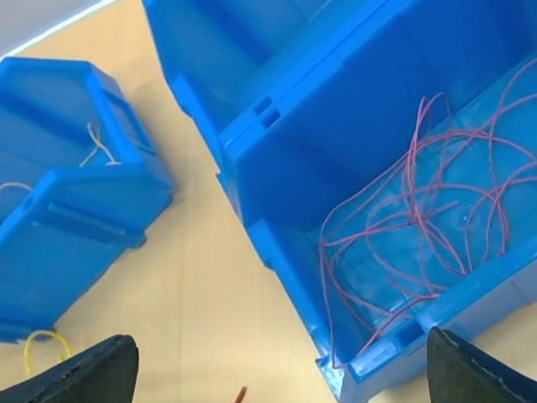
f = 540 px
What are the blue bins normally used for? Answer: Storing small items
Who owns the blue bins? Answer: Can't tell from the photo
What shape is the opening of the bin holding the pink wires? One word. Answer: Rectangular
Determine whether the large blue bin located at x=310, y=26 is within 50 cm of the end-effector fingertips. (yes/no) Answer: Yes.
